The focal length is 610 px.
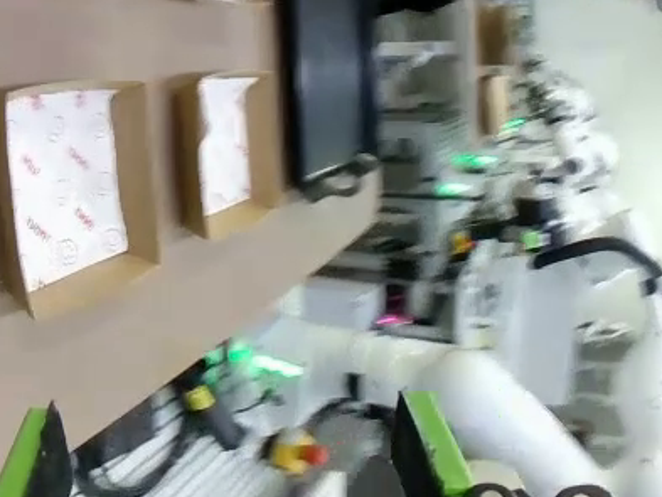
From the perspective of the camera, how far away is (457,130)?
94.46 inches

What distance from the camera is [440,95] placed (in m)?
2.44

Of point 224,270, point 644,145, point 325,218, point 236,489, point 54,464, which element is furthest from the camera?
point 644,145

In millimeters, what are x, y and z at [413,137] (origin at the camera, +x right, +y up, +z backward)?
(326, 425, -2331)

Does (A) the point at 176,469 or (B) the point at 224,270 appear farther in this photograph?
(A) the point at 176,469

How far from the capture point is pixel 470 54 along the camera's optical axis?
2.23 meters

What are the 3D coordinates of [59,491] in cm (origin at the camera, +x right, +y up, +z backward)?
(-5.5, -5.2, -11.3)

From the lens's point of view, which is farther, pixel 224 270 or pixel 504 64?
pixel 504 64

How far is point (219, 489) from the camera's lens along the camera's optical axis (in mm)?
924

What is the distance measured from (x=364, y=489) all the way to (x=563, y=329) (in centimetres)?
224.5

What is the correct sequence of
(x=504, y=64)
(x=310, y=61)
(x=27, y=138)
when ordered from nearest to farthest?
(x=27, y=138) < (x=310, y=61) < (x=504, y=64)

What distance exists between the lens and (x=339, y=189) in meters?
0.82

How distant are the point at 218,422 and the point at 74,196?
51.1 centimetres

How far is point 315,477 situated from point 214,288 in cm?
74.4

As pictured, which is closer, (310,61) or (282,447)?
(310,61)

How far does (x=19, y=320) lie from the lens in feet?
1.21

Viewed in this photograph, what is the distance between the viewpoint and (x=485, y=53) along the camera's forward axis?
2343mm

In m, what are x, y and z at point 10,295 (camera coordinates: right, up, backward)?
(-0.207, -0.033, -0.360)

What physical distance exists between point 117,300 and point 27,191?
0.13 meters

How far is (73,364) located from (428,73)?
2288 millimetres

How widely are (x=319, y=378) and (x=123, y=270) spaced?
1.802 feet

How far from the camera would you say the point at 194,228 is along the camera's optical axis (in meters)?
0.53

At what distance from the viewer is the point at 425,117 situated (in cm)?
235.0
